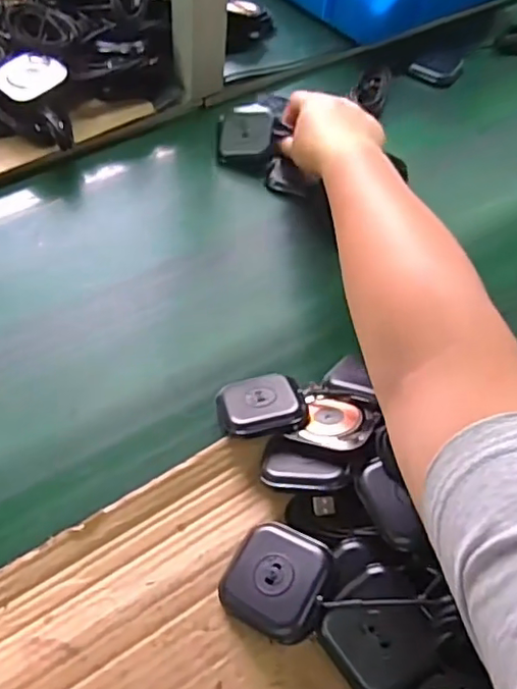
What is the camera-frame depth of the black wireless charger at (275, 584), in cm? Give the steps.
Opposite edges: (302, 533), (256, 630)
Actual size across the line of sight ≈ 6.3 cm
Size in pixels = √((302 - 256)² + (630 - 533)²) = 107 px
Focal length ≈ 590 px
Depth = focal length × actual size / size in pixels = 590 × 6.3 / 107 = 34.7 cm
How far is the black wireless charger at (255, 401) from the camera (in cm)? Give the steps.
Opposite edges: (216, 405), (305, 405)
Actual size across the line of sight ≈ 6.3 cm
Size in pixels = 305 - 216 = 89 px
Depth = focal length × actual size / size in pixels = 590 × 6.3 / 89 = 41.8 cm
